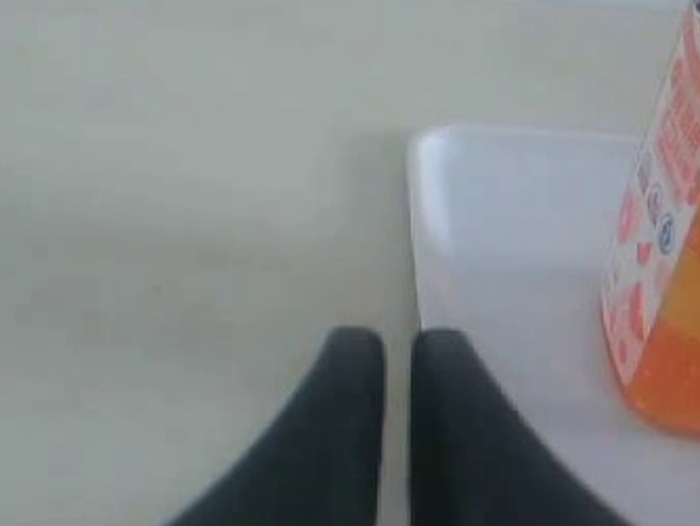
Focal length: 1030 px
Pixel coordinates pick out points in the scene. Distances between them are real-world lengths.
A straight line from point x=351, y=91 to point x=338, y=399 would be 0.444 meters long.
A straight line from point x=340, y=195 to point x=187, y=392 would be 0.135 meters long.
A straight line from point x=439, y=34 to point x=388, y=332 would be 0.267 meters long.
